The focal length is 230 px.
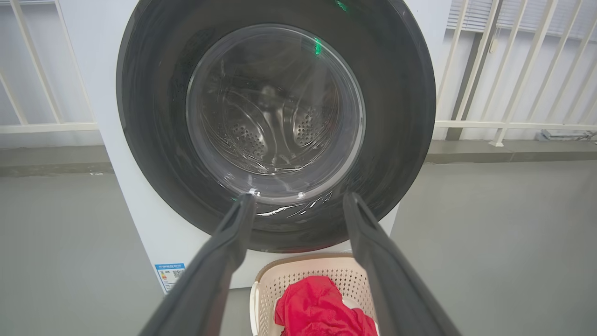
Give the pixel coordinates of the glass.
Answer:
(275, 102)

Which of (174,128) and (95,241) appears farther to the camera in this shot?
(95,241)

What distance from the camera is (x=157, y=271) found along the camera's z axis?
1.849 ft

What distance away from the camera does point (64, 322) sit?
553mm

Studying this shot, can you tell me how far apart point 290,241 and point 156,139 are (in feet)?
1.071

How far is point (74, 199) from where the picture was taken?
1045mm

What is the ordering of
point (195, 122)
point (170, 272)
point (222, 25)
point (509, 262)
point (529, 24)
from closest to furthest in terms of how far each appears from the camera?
point (222, 25) → point (195, 122) → point (170, 272) → point (509, 262) → point (529, 24)

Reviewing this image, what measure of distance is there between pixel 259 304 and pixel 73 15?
1.970 ft

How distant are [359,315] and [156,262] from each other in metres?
0.486

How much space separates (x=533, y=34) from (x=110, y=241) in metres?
2.484

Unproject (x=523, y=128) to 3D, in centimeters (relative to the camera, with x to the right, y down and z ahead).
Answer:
(166.2, -40.1, 163.3)

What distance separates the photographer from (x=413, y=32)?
0.999 feet

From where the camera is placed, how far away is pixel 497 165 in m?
1.508

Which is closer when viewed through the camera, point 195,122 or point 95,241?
point 195,122

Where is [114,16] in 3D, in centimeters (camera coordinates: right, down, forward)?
(-27.8, -24.7, 31.5)

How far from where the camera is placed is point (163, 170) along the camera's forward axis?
0.408 meters

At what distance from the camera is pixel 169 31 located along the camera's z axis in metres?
0.313

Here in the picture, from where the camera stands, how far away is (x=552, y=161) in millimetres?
1577
